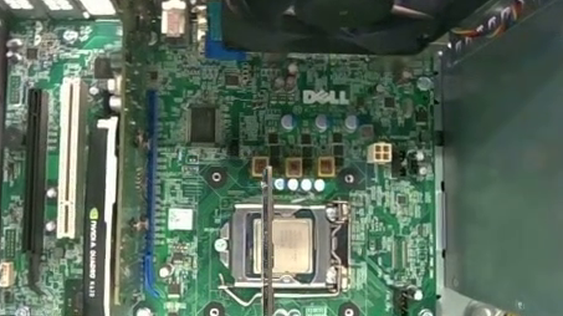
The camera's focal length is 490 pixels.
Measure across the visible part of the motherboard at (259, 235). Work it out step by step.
Real size: about 24.1 cm
Endpoints: (1, 235), (434, 235)
Apparent size = 434 - 1 = 433 px
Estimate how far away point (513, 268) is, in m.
0.217
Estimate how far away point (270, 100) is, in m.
0.280
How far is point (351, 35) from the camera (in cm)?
22.3
